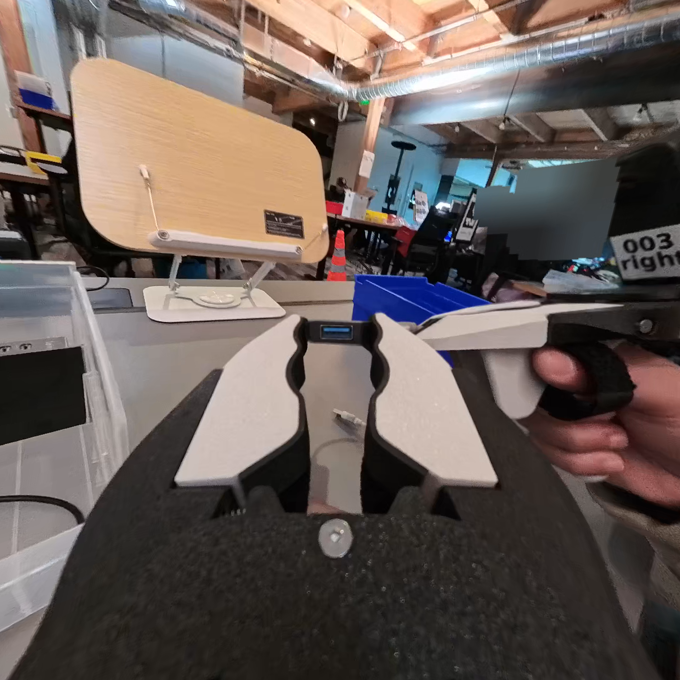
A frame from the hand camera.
[request] Please tell me the depth of pixel (601, 90) as seen from the camera. Answer in m.
[reply] 3.10 m.
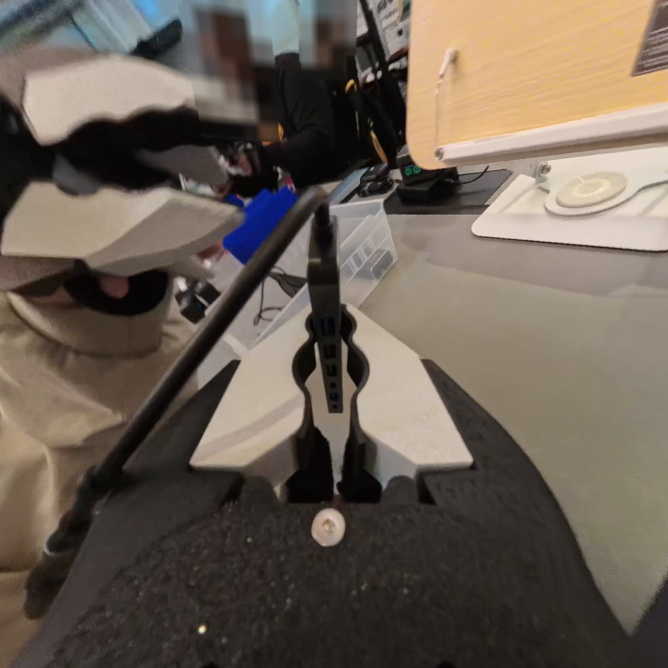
[request] Please tell me the depth of pixel (289, 258) as seen from the camera. Answer in m.
[reply] 0.56 m.
